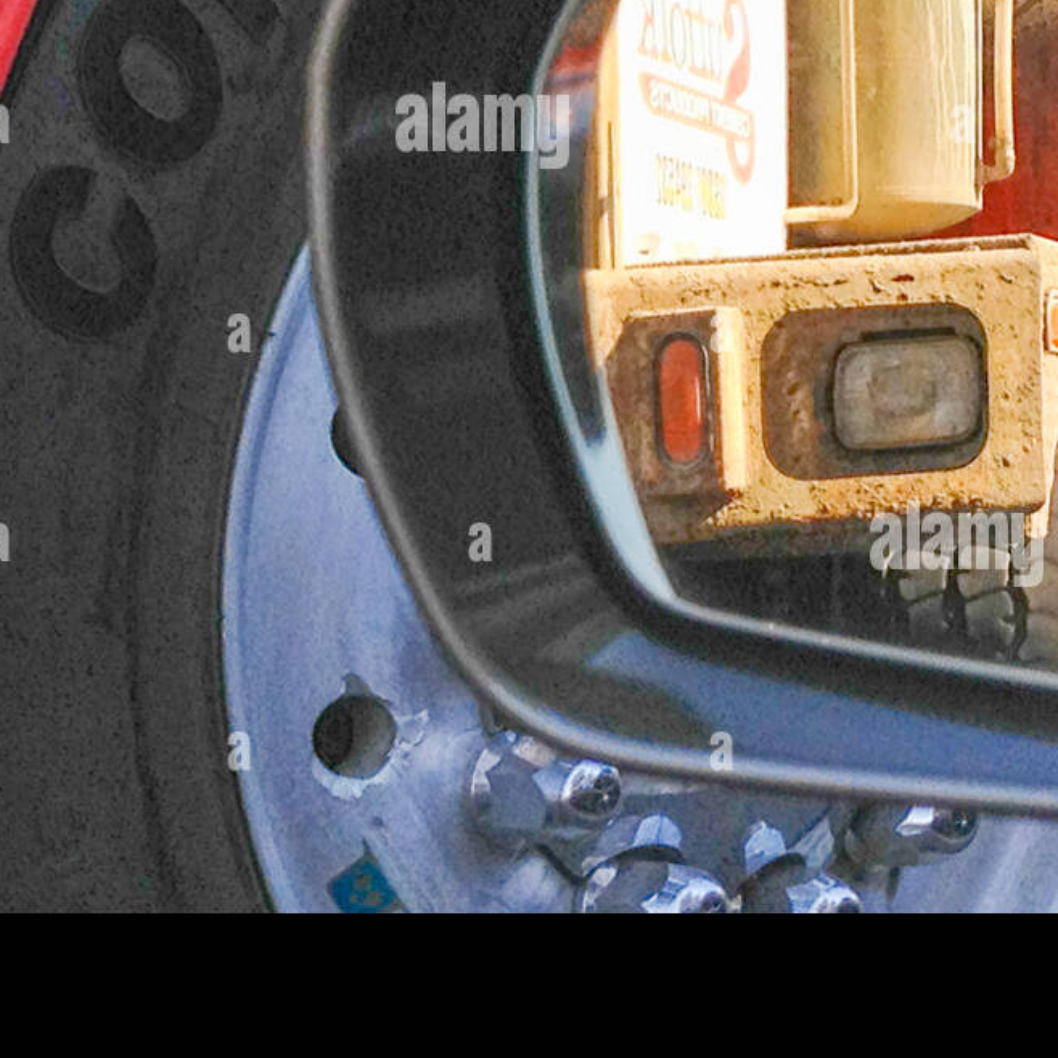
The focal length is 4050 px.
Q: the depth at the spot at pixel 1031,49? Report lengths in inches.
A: 56.4
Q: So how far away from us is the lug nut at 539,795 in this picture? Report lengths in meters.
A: 1.464
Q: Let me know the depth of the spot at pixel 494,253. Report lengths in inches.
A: 54.1
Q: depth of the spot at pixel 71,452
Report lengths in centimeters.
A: 137.7
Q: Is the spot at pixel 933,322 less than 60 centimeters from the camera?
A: no
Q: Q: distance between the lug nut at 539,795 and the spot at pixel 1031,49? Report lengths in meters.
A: 0.321
